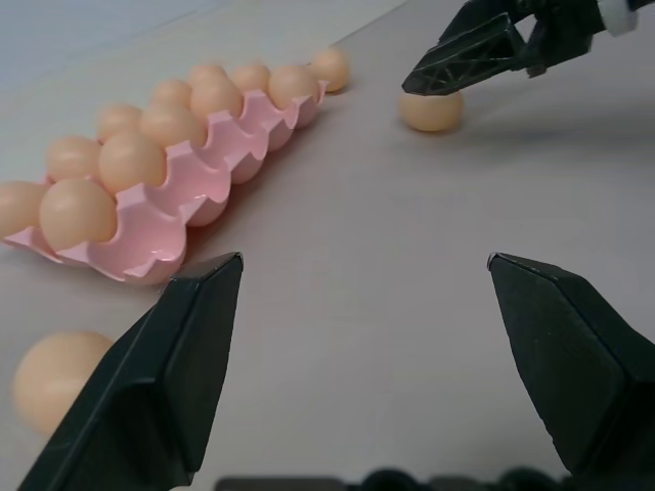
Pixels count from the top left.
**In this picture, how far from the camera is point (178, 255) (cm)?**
approx. 20.8 cm

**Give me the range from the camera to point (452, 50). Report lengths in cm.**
approx. 22.2 cm

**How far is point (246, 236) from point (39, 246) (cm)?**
approx. 11.2 cm

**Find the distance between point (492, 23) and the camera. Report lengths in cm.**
approx. 21.3 cm

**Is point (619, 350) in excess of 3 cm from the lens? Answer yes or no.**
yes

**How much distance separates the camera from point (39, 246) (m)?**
approx. 0.218 m

